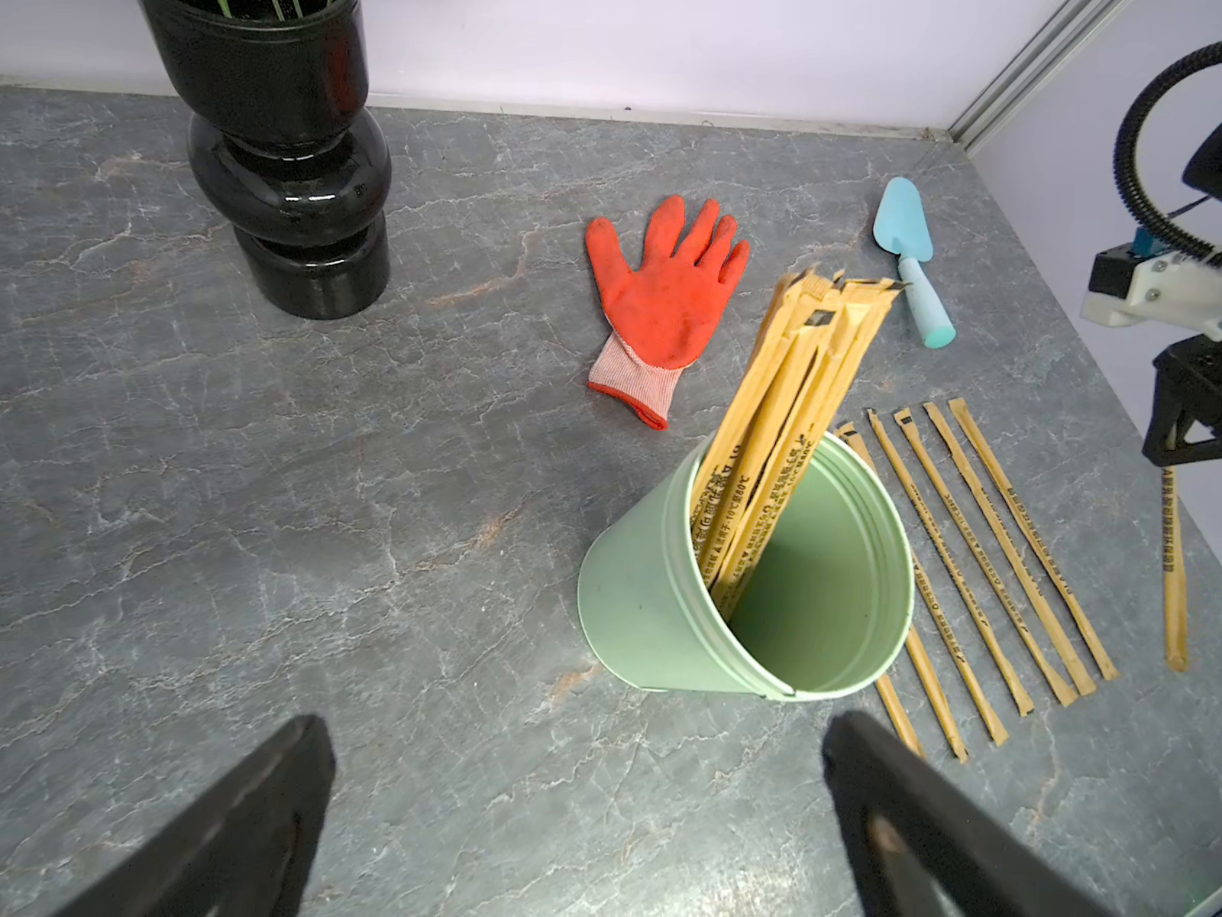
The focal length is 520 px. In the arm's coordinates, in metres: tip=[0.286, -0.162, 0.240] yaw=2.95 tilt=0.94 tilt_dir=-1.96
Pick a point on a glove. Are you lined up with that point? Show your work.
Glove: pixel (666, 300)
Where the gripper would land if lowered straight down: (467, 724)
Error right in the picture ≈ 0.136 m
Error up in the picture ≈ 0.293 m
Picture right, in the arm's axes = (cos(yaw), sin(yaw)) = (cos(2.95), sin(2.95)) = (-0.982, 0.190)
Picture up, in the arm's axes = (-sin(yaw), cos(yaw)) = (-0.190, -0.982)
Move = error right · picture right + error up · picture up = 0.136 · (-0.982, 0.190) + 0.293 · (-0.190, -0.982) = (-0.189, -0.262) m
New position = tip + move = (0.286, -0.162) + (-0.189, -0.262) = (0.097, -0.424) m
Length of the move = √((-0.189)² + (-0.262)²) = 0.323 m
Lined up (within 0.02 m)? 0.323 ≥ 0.02, so no
